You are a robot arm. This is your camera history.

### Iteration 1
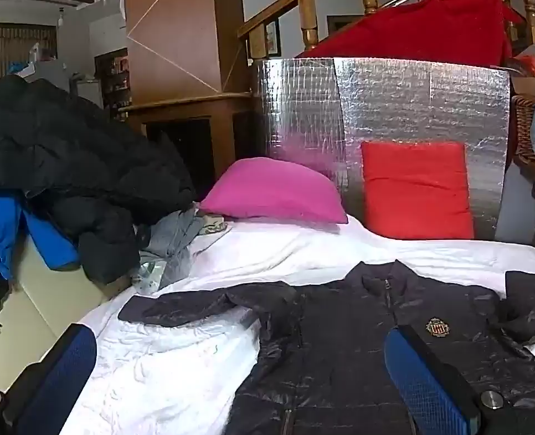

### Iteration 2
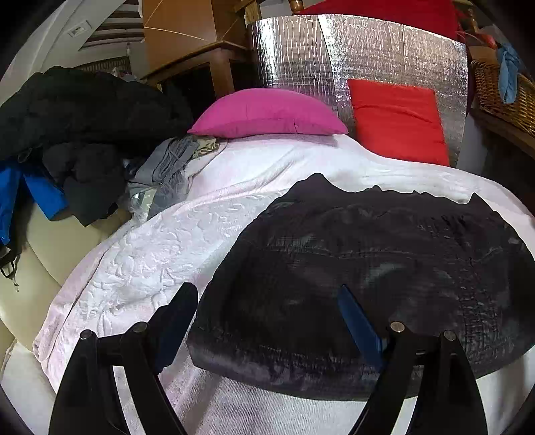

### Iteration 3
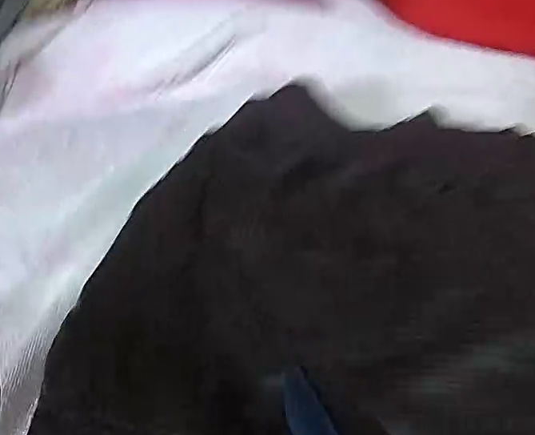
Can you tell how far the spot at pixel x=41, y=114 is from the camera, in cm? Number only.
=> 49.3
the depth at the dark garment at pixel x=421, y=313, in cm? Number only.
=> 21.0
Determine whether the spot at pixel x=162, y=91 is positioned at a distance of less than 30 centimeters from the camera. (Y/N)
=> N.
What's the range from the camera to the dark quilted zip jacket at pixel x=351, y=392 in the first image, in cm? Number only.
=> 43.9
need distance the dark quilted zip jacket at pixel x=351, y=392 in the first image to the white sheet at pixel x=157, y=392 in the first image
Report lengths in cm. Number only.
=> 30.7
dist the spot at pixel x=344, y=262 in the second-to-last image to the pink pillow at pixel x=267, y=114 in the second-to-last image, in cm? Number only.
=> 40.6
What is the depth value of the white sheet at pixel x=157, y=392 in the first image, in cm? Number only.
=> 48.5
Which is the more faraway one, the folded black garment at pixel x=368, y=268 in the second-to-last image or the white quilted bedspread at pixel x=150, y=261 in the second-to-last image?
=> white quilted bedspread
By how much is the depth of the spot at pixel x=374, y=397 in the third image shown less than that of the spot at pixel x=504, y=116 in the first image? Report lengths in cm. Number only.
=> 86.0
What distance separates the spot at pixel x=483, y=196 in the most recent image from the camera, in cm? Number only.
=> 27.3
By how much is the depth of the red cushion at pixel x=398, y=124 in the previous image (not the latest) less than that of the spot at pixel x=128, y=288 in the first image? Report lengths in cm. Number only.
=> 23.9
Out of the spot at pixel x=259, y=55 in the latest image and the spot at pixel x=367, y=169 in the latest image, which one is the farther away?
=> spot at pixel x=259, y=55 in the latest image
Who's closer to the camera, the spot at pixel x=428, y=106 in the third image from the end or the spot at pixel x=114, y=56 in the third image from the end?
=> spot at pixel x=428, y=106 in the third image from the end
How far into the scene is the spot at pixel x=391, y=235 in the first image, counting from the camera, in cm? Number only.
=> 108.5
